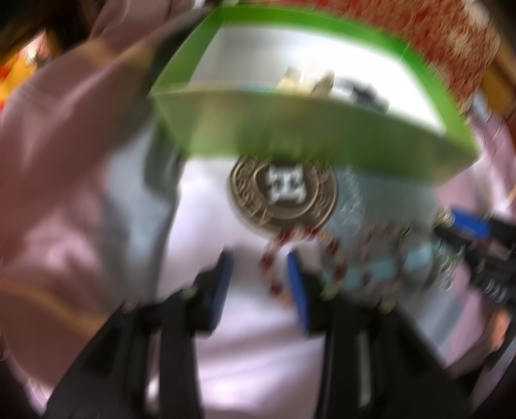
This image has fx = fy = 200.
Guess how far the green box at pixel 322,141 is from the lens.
12.5 centimeters
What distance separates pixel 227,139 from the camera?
12.9 centimeters
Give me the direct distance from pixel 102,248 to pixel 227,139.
11.5 centimeters
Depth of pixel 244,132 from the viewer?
12.2 centimeters
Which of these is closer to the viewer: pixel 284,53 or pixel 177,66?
pixel 177,66
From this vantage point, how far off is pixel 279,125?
11.3 centimeters
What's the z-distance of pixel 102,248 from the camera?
9.9 centimeters
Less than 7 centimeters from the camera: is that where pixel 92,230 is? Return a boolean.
false
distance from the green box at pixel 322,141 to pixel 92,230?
16.9 centimeters
